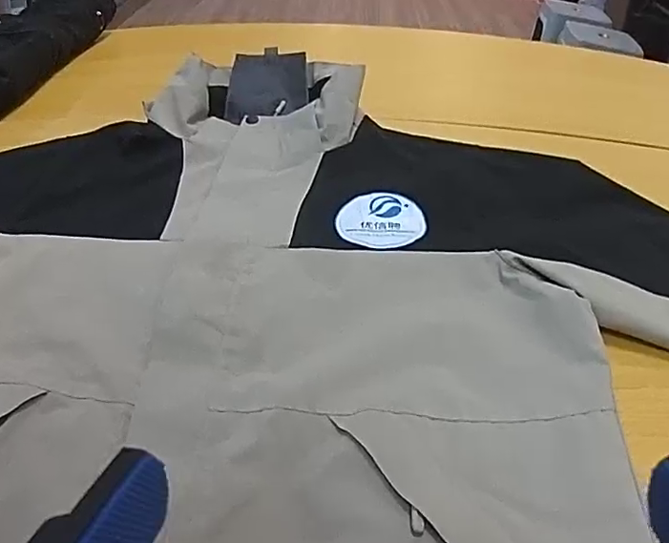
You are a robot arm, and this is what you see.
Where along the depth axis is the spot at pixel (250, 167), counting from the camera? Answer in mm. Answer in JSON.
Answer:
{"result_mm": 557}
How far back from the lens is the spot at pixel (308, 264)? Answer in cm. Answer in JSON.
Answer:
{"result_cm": 45.1}
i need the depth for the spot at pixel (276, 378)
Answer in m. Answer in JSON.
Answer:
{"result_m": 0.368}
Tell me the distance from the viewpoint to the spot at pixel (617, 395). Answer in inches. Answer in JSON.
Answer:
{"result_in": 14.4}
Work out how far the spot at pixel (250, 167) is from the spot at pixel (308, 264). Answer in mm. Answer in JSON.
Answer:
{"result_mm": 155}
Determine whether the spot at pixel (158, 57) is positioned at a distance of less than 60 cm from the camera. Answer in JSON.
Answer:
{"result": false}
